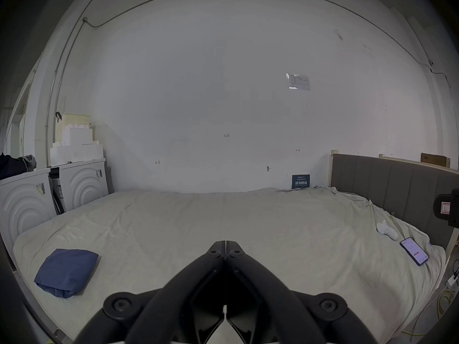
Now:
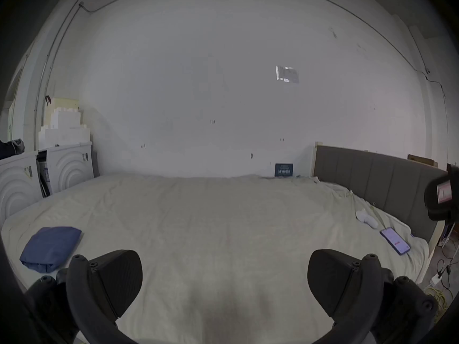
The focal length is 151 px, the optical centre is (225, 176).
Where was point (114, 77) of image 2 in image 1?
[124, 92]
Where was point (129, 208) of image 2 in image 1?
[147, 229]
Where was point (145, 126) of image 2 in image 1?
[158, 142]
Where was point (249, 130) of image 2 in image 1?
[264, 142]
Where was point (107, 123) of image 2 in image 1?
[120, 140]
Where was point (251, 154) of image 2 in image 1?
[267, 168]
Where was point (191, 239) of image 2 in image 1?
hidden
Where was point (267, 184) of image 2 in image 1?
[285, 198]
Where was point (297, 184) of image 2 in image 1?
[315, 197]
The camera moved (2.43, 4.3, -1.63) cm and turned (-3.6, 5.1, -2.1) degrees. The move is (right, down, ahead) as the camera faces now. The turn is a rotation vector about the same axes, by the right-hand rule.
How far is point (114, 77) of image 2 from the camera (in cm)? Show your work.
In image 1: (124, 92)
Lens distortion: too large to triangulate
Estimated depth ≈ 104.6 cm
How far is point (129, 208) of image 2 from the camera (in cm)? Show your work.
In image 1: (147, 229)
Lens distortion: too large to triangulate
Estimated depth ≈ 59.1 cm
